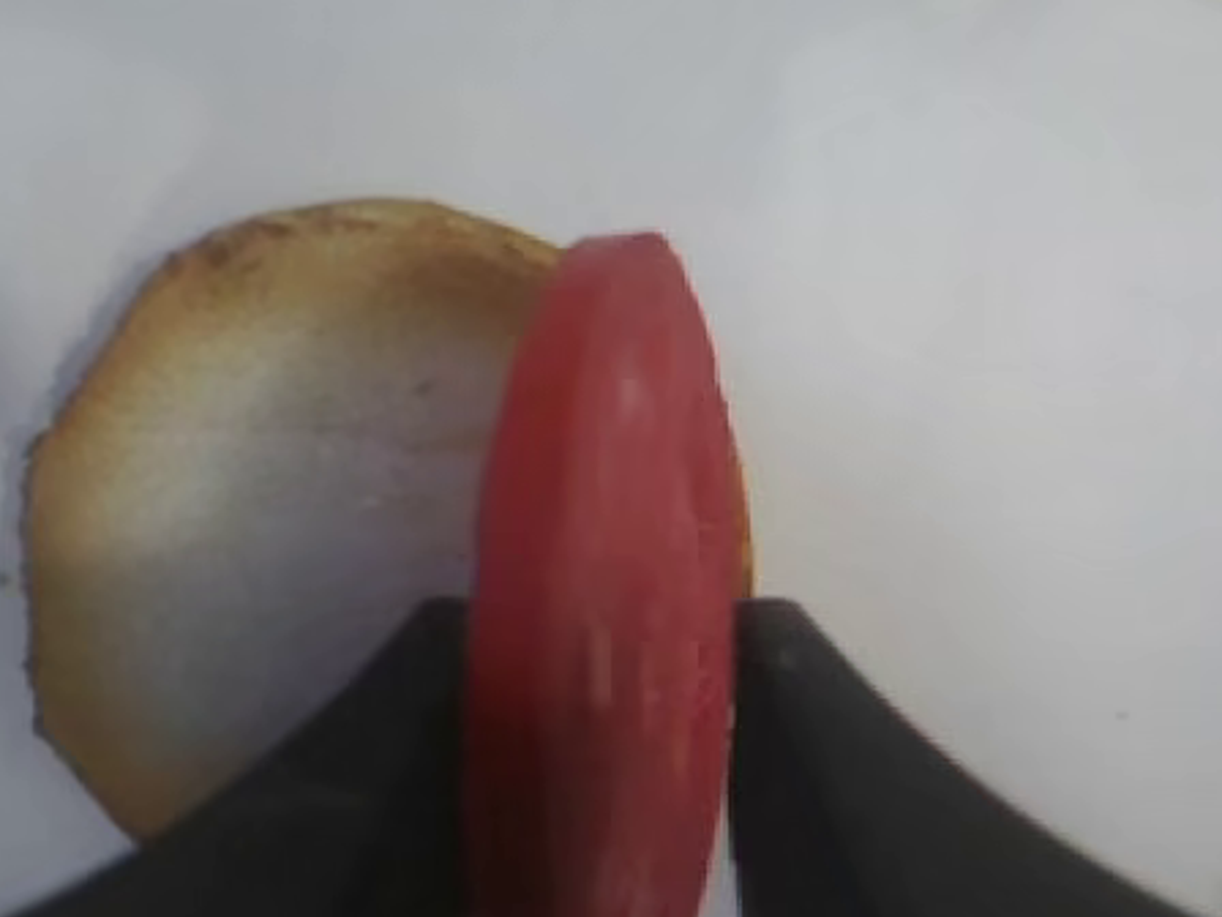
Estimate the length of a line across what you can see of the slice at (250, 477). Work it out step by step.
True size ≈ 8.3 cm
Edges: (30, 657), (538, 244)
Size in the image = √((538 − 30)² + (657 − 244)²) = 655 px
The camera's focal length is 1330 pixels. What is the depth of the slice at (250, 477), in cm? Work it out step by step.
Depth = focal length × true size / size in the image = 1330 × 8.3 / 655 = 16.9 cm
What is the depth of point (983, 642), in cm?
19.6
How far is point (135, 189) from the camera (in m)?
0.181
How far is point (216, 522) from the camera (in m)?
0.166
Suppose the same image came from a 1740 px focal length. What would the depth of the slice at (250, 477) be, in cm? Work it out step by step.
Depth = focal length × true size / size in the image = 1740 × 8.3 / 655 = 22.0 cm
